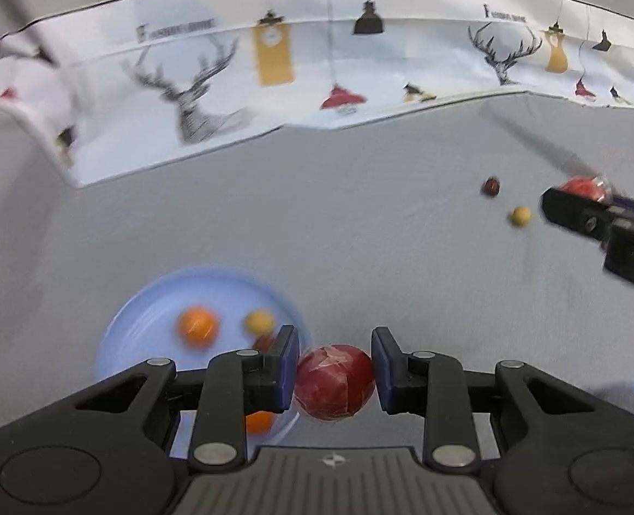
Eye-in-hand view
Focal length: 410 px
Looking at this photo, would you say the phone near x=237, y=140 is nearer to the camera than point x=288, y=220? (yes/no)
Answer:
Not visible.
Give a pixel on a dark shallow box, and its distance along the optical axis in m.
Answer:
No dark shallow box in view.
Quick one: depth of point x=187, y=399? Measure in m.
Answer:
0.096m.
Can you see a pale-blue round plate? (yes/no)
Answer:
Yes.
